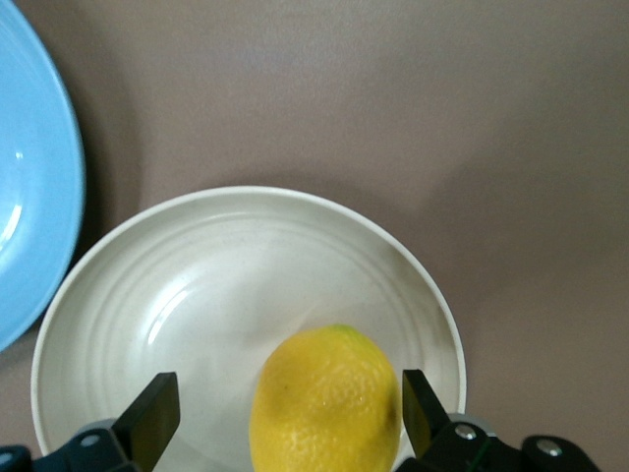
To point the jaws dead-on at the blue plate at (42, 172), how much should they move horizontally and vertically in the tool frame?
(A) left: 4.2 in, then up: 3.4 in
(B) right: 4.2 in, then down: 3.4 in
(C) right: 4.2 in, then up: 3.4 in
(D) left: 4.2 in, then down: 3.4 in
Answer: A
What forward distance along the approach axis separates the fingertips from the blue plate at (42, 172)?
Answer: 0.3 in
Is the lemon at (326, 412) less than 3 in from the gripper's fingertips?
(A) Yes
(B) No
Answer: A
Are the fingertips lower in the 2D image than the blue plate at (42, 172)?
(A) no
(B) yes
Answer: B
